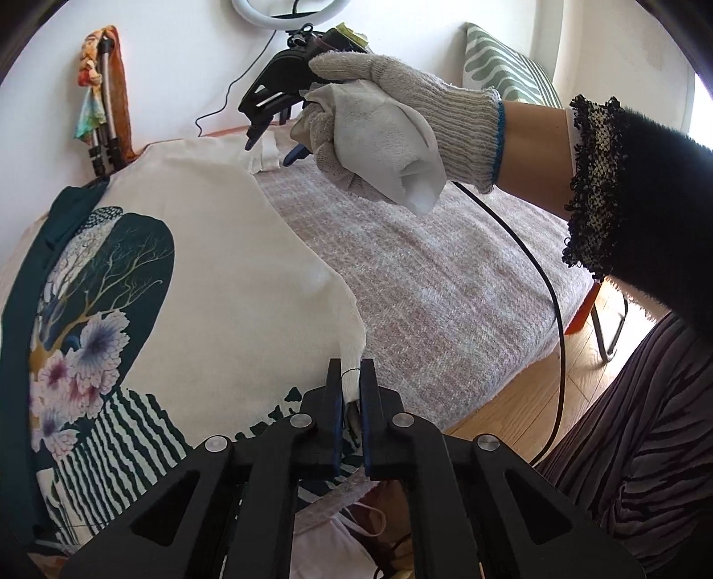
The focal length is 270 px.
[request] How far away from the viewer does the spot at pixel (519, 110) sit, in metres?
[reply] 0.090 m from the camera.
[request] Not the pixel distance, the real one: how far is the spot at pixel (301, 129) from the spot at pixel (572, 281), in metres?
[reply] Just about 0.255 m.
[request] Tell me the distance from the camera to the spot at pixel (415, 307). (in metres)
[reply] It's 0.153 m away.
